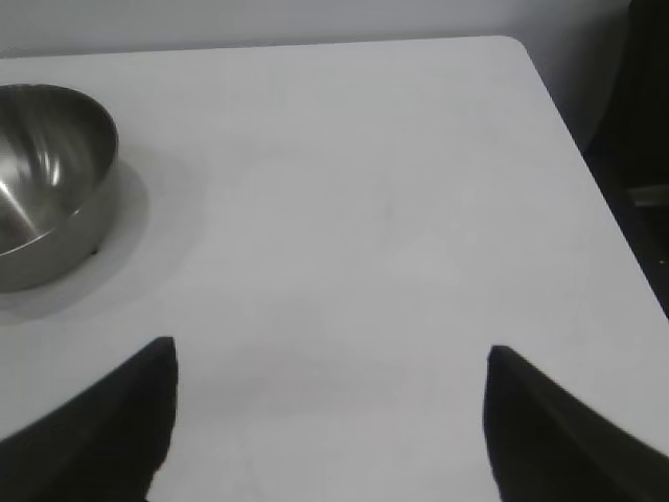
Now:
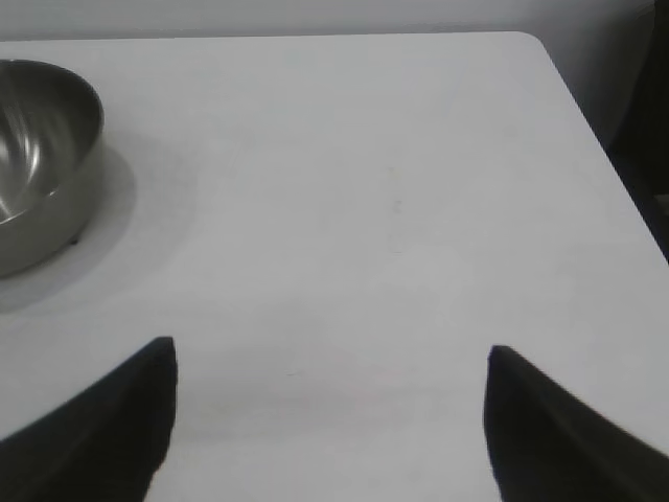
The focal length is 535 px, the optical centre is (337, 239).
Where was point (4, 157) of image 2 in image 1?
[27, 174]
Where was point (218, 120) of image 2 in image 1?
[221, 132]
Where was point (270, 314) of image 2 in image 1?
[273, 313]
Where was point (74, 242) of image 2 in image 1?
[94, 252]
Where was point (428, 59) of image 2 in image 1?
[416, 67]
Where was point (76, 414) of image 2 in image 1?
on the gripper
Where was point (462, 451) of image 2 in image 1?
[444, 430]
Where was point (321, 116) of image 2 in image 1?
[316, 126]
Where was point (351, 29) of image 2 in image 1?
[344, 39]
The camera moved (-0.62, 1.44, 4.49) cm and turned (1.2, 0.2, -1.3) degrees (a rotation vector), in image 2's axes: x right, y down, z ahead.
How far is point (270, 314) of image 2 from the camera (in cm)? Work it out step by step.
Match in image 1: (273, 313)
Lens distortion: small
Corrected for the turn = (273, 313) rotated by (-1.2, -0.2, 1.3) degrees = (269, 323)
Parallax in y = 323 − 314 = 9 px, too small to triangulate
Depth by eye ≈ 40.0 cm
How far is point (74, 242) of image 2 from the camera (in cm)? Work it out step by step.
Match in image 1: (94, 252)
Lens distortion: small
Corrected for the turn = (94, 252) rotated by (-1.2, -0.2, 1.3) degrees = (91, 258)
Parallax in x = 91 − 74 = 17 px
Pixels from centre = 91 − 337 = -246 px
Depth = (focal length × move right − pixels from centre × move ahead) ÷ parallax = (535 × (-0.62) − (-246) × 4.49) ÷ 17 = (-331.7 − (-1104.54)) ÷ 17 = 772.84 ÷ 17 = 45.5 cm
